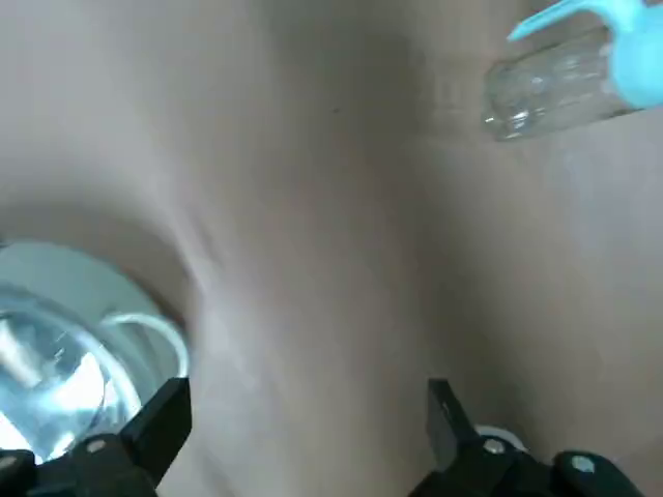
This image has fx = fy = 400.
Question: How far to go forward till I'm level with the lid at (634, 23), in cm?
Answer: Around 13.2 centimetres.

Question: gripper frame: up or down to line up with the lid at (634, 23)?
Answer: Up.

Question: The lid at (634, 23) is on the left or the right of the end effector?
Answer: Right.

